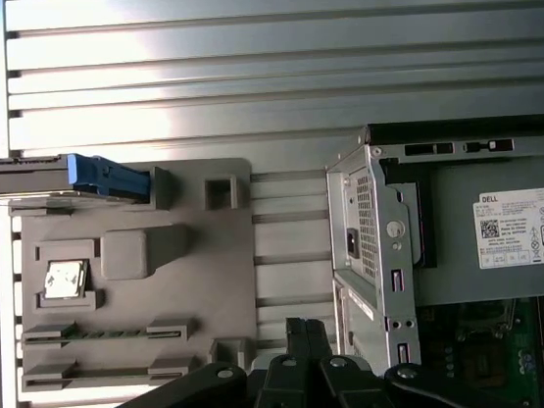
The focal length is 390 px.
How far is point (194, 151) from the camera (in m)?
0.378
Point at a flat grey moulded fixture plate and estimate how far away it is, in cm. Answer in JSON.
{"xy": [213, 241], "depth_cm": 36.7}
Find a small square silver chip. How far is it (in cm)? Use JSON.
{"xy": [66, 280], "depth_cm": 35.2}
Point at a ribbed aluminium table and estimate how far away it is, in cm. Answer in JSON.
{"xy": [263, 45], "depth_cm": 38.5}
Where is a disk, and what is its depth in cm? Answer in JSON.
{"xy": [110, 178], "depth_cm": 25.3}
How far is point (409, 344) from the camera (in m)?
0.199
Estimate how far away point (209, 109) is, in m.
0.381
